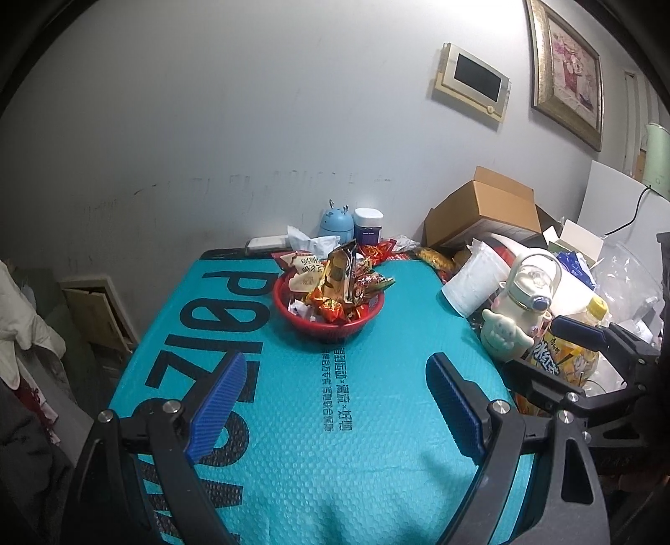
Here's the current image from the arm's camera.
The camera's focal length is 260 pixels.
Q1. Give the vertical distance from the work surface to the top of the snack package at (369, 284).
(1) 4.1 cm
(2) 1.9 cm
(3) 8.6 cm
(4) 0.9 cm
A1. (3) 8.6 cm

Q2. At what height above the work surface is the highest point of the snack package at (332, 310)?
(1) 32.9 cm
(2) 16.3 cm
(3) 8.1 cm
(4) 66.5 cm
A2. (3) 8.1 cm

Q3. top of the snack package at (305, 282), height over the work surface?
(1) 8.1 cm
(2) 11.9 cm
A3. (1) 8.1 cm

